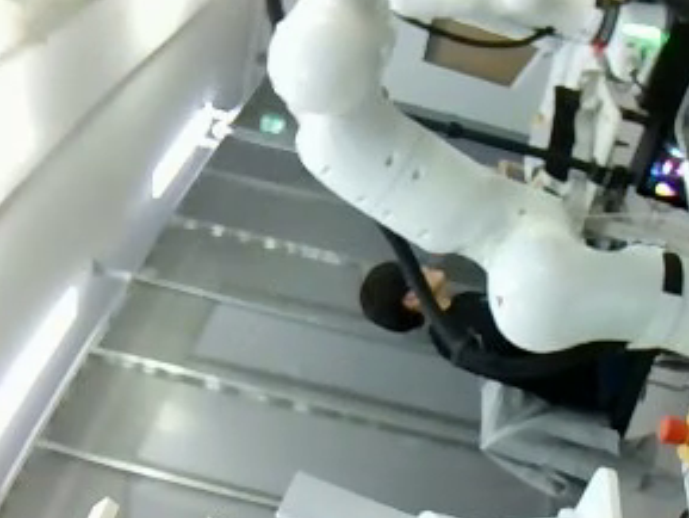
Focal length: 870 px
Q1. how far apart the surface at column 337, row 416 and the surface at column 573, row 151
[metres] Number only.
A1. 2.13

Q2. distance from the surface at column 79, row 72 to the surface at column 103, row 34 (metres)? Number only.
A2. 0.24

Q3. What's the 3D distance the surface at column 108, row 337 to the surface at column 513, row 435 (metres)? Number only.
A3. 2.23

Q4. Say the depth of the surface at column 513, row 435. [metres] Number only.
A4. 2.23

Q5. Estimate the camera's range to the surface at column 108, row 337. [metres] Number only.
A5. 3.85

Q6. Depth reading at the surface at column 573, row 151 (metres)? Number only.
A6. 1.82

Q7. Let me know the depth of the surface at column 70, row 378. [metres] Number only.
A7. 3.55

